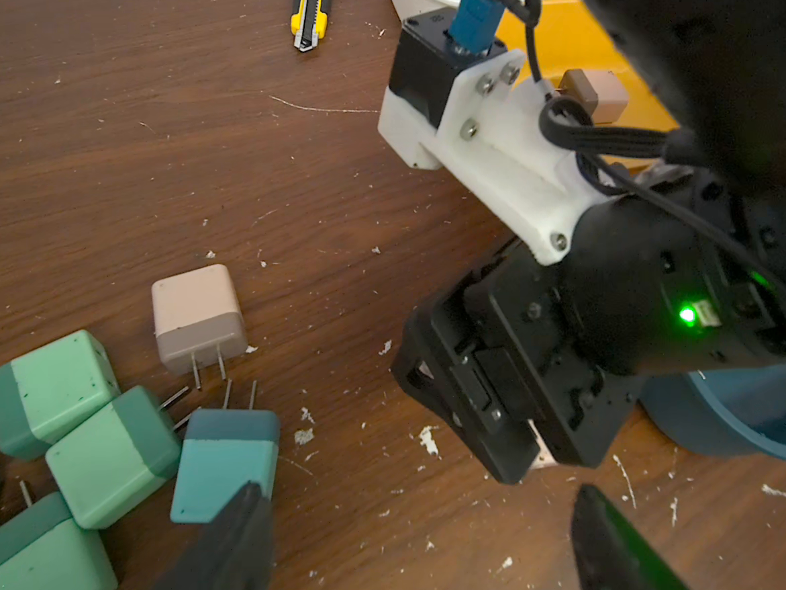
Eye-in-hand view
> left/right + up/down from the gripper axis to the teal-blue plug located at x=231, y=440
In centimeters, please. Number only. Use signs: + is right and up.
[-8.6, -8.9]
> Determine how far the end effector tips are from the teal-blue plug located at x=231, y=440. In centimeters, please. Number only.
15.1
